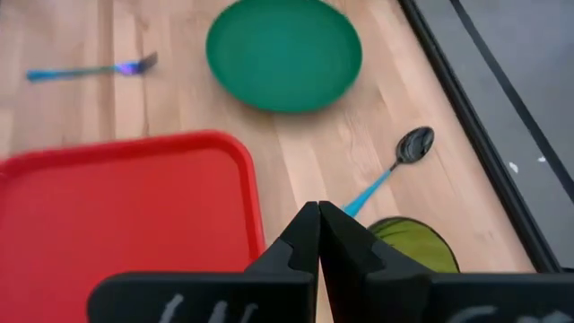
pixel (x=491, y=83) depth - 64.2 in.
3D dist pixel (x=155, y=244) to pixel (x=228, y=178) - 4.9 in.
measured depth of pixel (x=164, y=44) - 19.0 in.
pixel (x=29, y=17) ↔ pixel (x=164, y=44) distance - 9.1 in.
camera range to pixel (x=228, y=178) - 15.8 in.
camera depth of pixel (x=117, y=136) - 16.3 in.
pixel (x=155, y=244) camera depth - 14.2 in.
